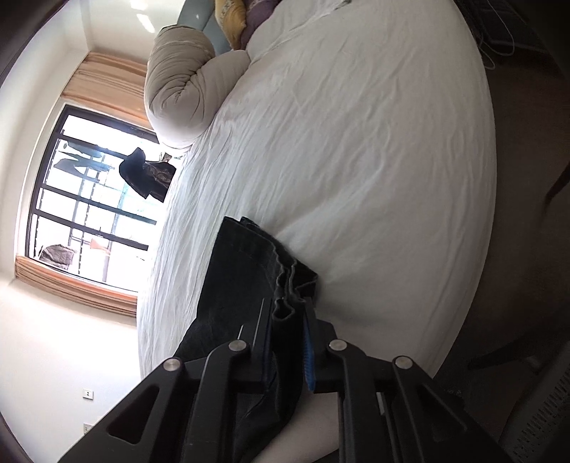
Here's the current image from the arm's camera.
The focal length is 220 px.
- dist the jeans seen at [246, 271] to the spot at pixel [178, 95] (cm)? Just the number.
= 80.2
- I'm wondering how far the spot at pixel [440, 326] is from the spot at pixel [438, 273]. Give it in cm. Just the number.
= 2.7
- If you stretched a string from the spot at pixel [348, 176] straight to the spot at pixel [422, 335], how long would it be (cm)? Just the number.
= 11.7
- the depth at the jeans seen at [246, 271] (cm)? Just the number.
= 19.5
